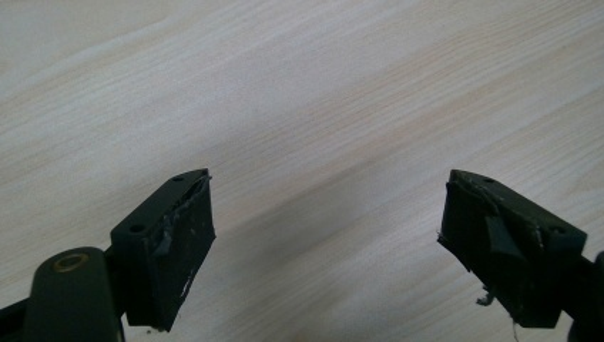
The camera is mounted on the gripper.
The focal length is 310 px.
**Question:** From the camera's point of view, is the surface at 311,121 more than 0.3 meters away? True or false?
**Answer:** False.

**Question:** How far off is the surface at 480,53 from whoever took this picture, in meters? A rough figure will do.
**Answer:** I'd say 0.16 meters.

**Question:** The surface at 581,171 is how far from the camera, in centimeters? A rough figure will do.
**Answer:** The surface at 581,171 sits about 16 centimeters away.

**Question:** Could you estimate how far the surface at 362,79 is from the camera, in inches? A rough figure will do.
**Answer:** About 6 inches from the camera.

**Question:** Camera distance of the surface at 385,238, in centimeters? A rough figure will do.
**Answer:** Looks like 15 centimeters.

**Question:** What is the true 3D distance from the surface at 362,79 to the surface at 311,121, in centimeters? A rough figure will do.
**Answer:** Around 3 centimeters.

